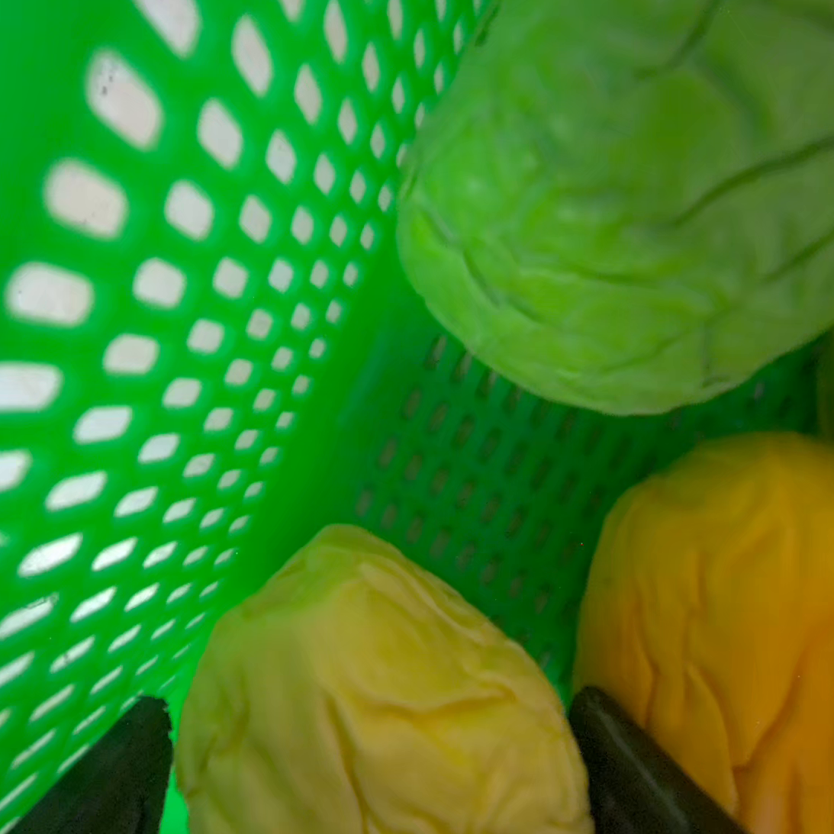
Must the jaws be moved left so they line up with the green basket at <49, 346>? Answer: yep
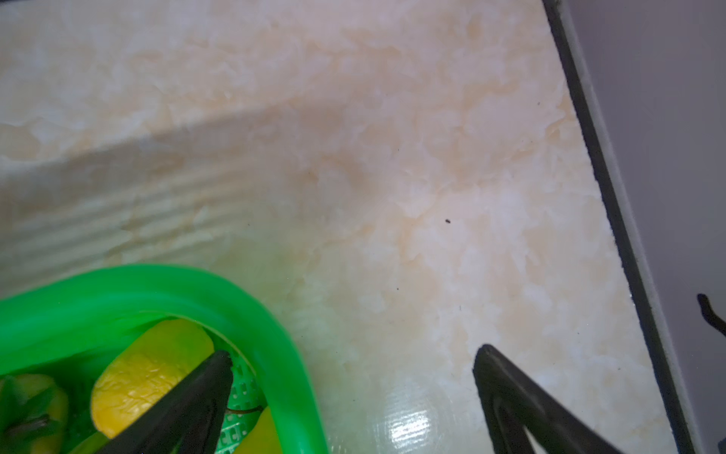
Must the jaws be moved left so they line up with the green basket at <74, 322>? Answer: yep
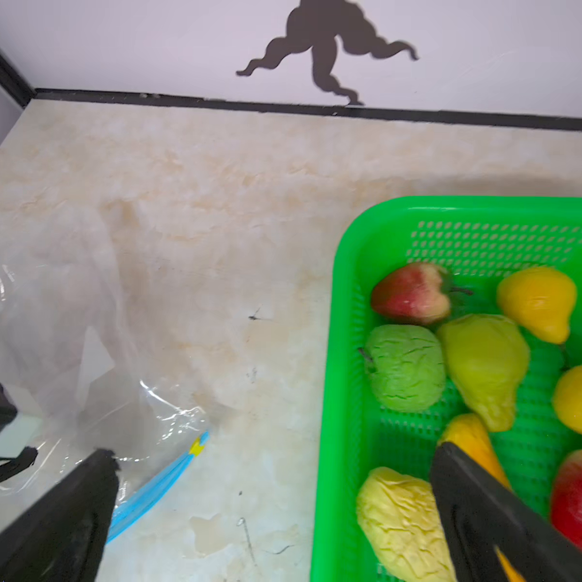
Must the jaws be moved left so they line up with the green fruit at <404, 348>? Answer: nope
